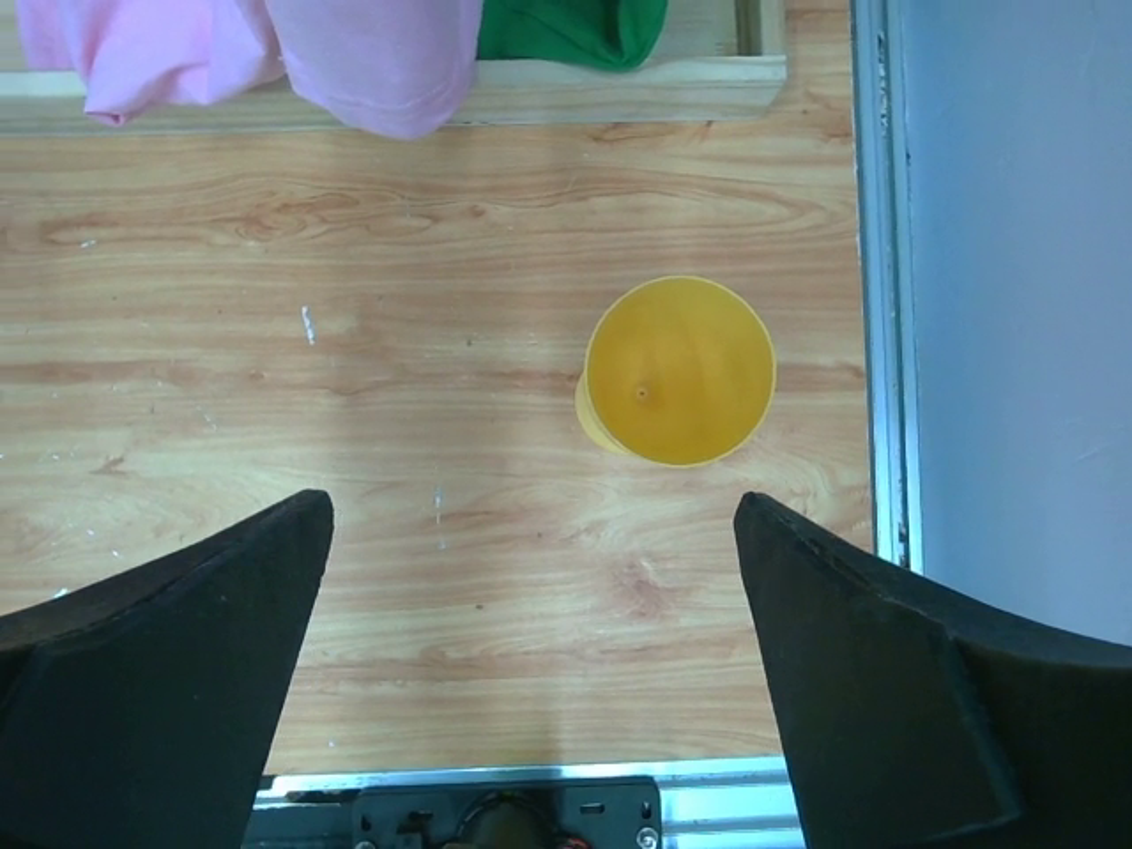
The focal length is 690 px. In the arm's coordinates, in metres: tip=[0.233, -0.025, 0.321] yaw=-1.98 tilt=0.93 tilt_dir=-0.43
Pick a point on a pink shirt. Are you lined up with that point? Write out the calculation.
Pink shirt: pixel (386, 66)
Where the gripper would land, going straight down: (535, 479)
Offset right in the image ≈ -0.057 m
Offset up in the image ≈ 0.162 m
Image right, in the arm's axes = (cos(yaw), sin(yaw)) = (cos(-1.98), sin(-1.98)) = (-0.398, -0.917)
Image up, in the arm's axes = (-sin(yaw), cos(yaw)) = (0.917, -0.398)
Move = offset right * image right + offset up * image up = -0.057 * (-0.398, -0.917) + 0.162 * (0.917, -0.398) = (0.171, -0.012) m
New position = tip + move = (0.233, -0.025) + (0.171, -0.012) = (0.404, -0.037) m
Distance to move = sqrt(0.171^2 + (-0.012)^2) = 0.171 m
Lined up (within 0.02 m)? 0.171 >= 0.02, so no
